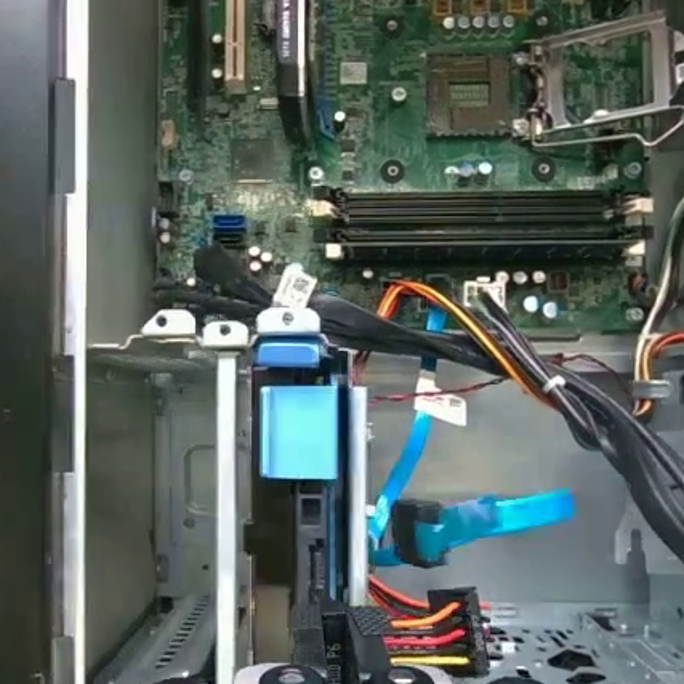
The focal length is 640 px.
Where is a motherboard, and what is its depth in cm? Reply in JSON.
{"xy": [342, 140], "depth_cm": 32.1}
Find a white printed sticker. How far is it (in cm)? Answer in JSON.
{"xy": [431, 396], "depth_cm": 28.3}
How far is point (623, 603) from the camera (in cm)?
32.3
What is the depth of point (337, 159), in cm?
32.1
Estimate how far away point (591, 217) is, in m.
0.303
